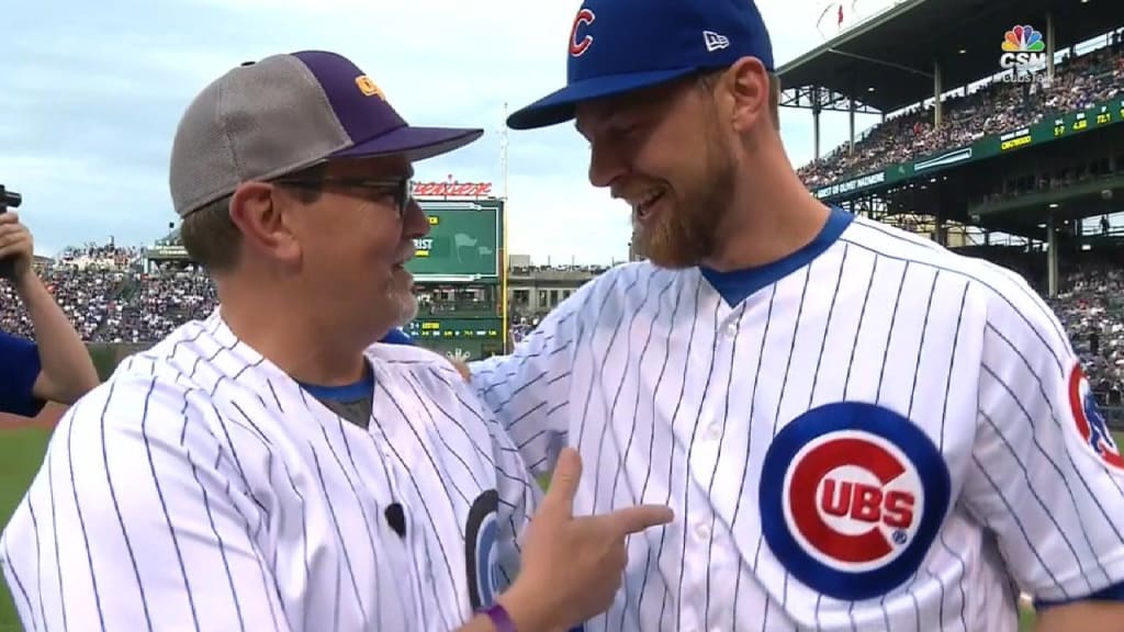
Q1. What distance separates the purple and gray trucker hat from the camera in feet? No need to be exact.
A1. Approx. 4 feet

Q2. Please tell me the depth of the black eyeglasses as seen from the camera. [feet] No need to be exact.
A2. Approx. 4 feet

Q3. width check, the cubs logo patch seen at (853, 498) vs 0.3 feet: is it wider
Yes or no?
A3. Yes

Q4. Compute the norm of the vector from the purple and gray trucker hat seen at (290, 125) to the cubs logo patch seen at (853, 498). [feet] No need to be exact.
A4. Approx. 2 feet

